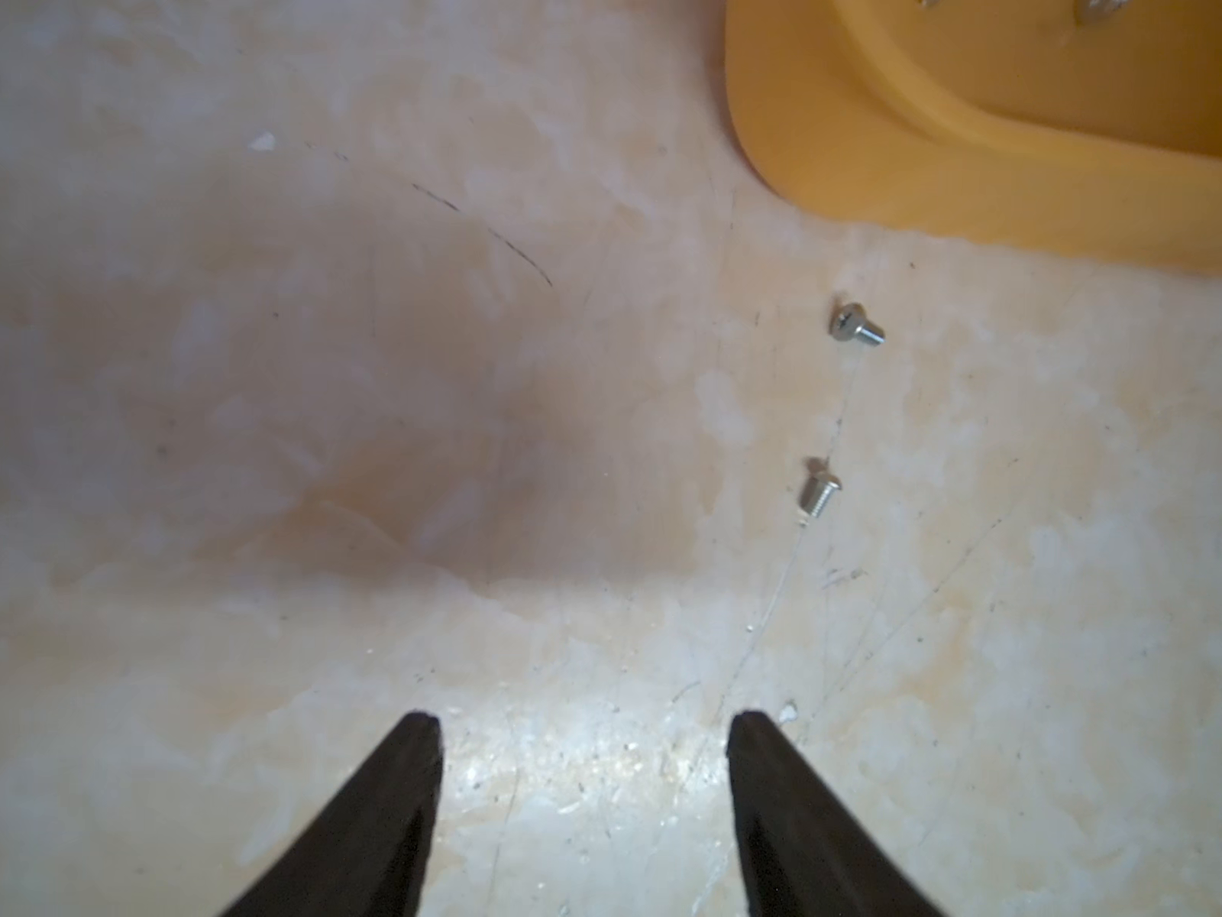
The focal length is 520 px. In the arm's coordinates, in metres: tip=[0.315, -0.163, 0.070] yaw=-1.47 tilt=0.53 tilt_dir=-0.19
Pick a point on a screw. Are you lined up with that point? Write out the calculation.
Screw: at (848, 319)
Where the gripper would land: (546, 640)
Gap right in the image: about 0.097 m
Gap up in the image: about 0.093 m
Image right, in the arm's axes = (cos(yaw), sin(yaw)) = (cos(-1.47), sin(-1.47)) = (0.101, -0.995)
Image up, in the arm's axes = (-sin(yaw), cos(yaw)) = (0.995, 0.101)
Move = gap right * image right + gap up * image up = 0.097 * (0.101, -0.995) + 0.093 * (0.995, 0.101) = (0.102, -0.087) m
New position = tip + move = (0.315, -0.163) + (0.102, -0.087) = (0.417, -0.250) m
Length of the move = sqrt(0.102^2 + (-0.087)^2) = 0.134 m
Lined up (within 0.02 m)? 0.134 >= 0.02, so no
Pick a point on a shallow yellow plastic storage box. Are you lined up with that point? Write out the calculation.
Shallow yellow plastic storage box: at (1016, 138)
Where the gripper would land: (546, 640)
Gap right in the image: about 0.084 m
Gap up in the image: about 0.108 m
Image right, in the arm's axes = (cos(yaw), sin(yaw)) = (cos(-1.47), sin(-1.47)) = (0.101, -0.995)
Image up, in the arm's axes = (-sin(yaw), cos(yaw)) = (0.995, 0.101)
Move = gap right * image right + gap up * image up = 0.084 * (0.101, -0.995) + 0.108 * (0.995, 0.101) = (0.116, -0.073) m
New position = tip + move = (0.315, -0.163) + (0.116, -0.073) = (0.431, -0.236) m
Length of the move = sqrt(0.116^2 + (-0.073)^2) = 0.137 m
Lined up (within 0.02 m)? 0.137 >= 0.02, so no
